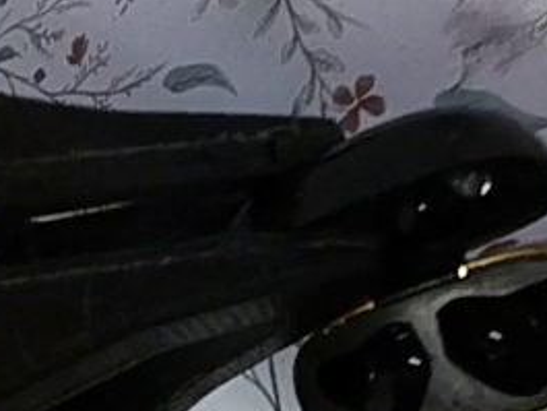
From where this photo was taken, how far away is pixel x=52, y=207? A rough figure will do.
Roughly 9 cm from the viewpoint.

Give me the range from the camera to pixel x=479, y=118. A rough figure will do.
Depth: 9 cm.

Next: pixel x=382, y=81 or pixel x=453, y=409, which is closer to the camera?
Pixel x=453, y=409.

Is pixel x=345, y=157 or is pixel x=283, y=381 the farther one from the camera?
Looks like pixel x=283, y=381.

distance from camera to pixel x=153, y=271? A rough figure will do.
Roughly 8 cm.

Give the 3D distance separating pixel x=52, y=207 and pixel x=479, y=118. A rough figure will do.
It's about 6 cm.

